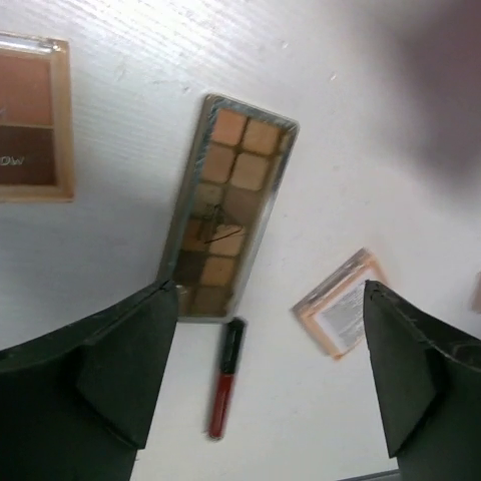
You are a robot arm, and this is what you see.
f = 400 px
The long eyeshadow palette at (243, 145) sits 9.2 centimeters from the gripper's fingertips.
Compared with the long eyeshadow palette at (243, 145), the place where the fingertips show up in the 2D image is lower.
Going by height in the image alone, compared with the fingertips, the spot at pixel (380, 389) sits lower.
